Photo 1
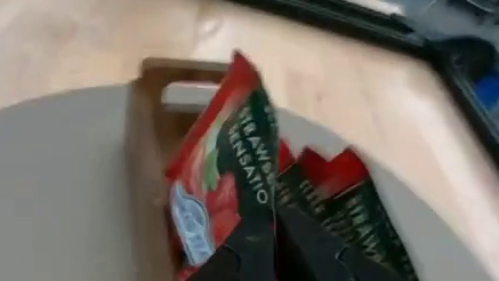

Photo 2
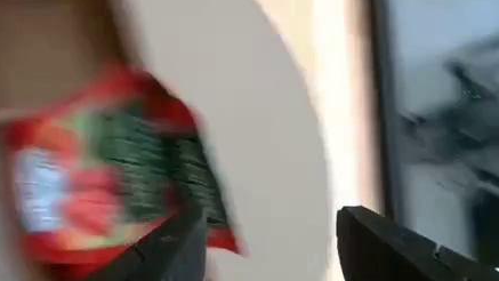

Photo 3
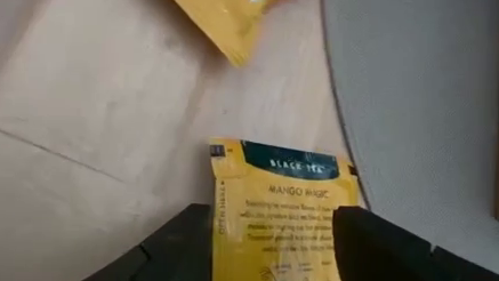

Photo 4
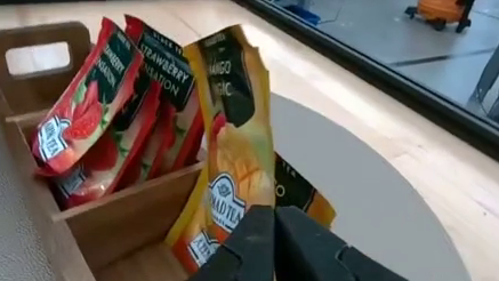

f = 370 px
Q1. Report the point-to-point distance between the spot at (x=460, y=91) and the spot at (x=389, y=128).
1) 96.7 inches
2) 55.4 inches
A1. 1

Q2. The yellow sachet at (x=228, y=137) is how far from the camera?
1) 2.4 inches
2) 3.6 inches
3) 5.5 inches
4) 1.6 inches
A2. 3

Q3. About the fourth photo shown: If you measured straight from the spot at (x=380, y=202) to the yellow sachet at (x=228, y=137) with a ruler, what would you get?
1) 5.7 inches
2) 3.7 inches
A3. 1

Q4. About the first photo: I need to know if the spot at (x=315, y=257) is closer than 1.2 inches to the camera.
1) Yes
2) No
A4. 2

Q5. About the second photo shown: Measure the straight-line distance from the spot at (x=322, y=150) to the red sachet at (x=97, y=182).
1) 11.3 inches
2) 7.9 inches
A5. 2

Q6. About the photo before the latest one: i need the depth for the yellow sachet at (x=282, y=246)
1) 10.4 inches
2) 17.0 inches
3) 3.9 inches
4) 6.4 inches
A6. 3

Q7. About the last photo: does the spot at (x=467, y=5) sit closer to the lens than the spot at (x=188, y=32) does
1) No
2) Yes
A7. 1

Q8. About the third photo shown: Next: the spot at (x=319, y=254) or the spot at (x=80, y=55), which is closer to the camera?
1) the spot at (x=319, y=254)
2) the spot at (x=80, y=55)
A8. 2

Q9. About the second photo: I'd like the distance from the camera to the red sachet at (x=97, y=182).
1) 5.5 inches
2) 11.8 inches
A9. 1

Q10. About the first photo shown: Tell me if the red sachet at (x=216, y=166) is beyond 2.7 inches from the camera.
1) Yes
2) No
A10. 1

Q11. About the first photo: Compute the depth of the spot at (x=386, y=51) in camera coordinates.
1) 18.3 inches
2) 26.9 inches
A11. 1

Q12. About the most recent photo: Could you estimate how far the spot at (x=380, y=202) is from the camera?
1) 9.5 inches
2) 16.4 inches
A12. 1

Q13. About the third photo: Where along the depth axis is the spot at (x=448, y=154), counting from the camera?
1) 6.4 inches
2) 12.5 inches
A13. 1

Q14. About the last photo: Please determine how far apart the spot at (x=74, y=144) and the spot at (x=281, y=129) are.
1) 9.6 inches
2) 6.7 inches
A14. 2

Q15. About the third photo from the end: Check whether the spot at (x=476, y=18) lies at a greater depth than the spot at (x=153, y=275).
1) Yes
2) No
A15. 1

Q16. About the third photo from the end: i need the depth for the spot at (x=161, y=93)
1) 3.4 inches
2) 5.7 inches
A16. 2

